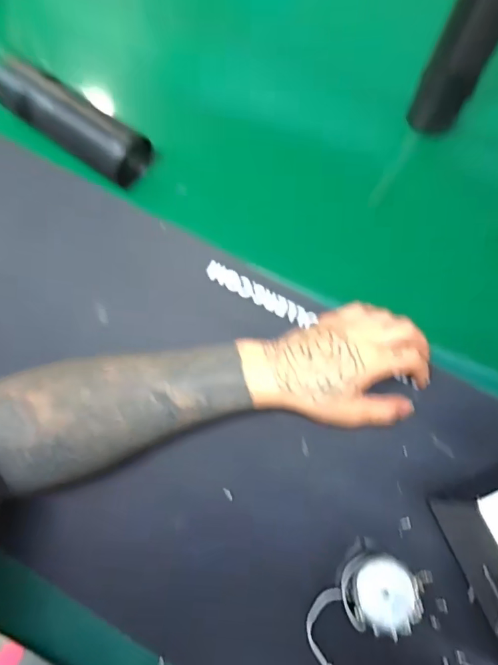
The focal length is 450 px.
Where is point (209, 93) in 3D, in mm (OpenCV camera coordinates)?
(-104, -621, 1148)

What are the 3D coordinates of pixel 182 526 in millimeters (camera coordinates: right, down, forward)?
(-51, 146, 339)

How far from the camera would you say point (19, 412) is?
29.0 centimetres

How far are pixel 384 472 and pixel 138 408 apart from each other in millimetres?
207

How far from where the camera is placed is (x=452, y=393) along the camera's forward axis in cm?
39.4

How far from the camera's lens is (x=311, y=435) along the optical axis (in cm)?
37.3

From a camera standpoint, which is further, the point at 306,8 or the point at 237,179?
the point at 237,179

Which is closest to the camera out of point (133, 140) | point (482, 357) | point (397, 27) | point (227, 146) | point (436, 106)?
point (133, 140)

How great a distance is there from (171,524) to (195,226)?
1.126 meters

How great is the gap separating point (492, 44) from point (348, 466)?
0.410m

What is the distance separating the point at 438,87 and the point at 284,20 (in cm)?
70.9

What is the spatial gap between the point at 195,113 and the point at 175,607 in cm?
117.8

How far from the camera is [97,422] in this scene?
0.306 m

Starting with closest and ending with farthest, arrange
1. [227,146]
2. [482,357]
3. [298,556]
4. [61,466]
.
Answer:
1. [61,466]
2. [298,556]
3. [482,357]
4. [227,146]

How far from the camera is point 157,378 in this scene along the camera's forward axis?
0.325 m

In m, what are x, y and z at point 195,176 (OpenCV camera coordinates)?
(-0.157, -0.458, 1.298)

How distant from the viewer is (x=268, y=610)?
0.327 metres

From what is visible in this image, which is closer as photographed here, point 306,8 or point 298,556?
point 298,556

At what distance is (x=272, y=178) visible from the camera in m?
1.206

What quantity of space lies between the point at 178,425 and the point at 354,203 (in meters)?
0.964

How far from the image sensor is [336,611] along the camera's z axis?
328mm

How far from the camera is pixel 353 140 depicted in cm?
108.0

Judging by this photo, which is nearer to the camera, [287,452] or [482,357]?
[287,452]
